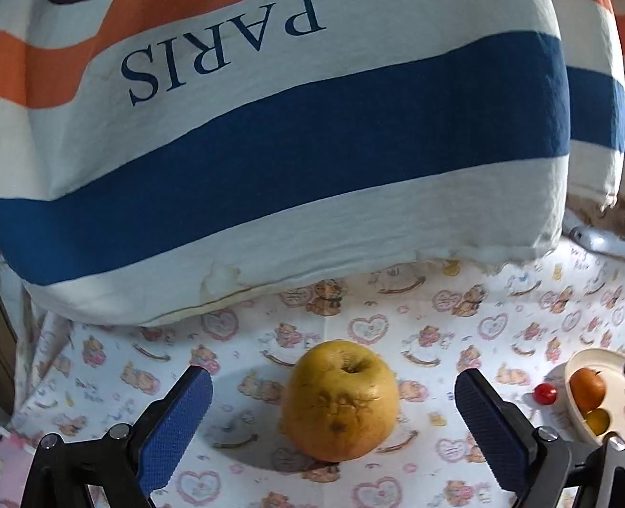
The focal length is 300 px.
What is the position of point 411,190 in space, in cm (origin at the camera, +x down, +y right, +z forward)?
(-3.4, 5.1, 14.4)

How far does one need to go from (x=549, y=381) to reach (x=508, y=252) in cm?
25.2

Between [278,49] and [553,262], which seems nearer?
[278,49]

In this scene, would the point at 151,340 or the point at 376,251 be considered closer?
the point at 376,251

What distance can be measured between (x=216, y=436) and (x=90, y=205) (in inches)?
7.92

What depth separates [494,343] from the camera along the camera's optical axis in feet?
0.839

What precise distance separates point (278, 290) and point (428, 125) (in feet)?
0.399

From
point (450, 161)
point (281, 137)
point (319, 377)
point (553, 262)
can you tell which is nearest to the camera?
point (450, 161)

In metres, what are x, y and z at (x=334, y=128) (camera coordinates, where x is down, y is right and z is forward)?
(-0.066, 0.011, 0.143)

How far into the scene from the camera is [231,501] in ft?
0.478

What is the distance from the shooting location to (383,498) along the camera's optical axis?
14.7 centimetres

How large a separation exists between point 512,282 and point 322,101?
22.7 centimetres

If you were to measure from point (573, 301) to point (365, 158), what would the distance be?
0.306 m

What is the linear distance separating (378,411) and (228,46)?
0.796 ft

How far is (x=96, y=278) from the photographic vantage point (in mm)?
152

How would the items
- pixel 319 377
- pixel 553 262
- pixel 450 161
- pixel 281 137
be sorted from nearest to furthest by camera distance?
pixel 450 161 → pixel 281 137 → pixel 319 377 → pixel 553 262

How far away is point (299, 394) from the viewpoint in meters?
0.174

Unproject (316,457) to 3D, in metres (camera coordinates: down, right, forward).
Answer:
(0.139, 0.001, 0.167)

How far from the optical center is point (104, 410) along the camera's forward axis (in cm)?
22.1

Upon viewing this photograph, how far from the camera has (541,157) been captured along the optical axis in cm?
9.7

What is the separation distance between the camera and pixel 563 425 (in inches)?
6.61

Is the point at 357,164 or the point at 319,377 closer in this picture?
the point at 357,164

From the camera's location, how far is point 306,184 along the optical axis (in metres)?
0.153
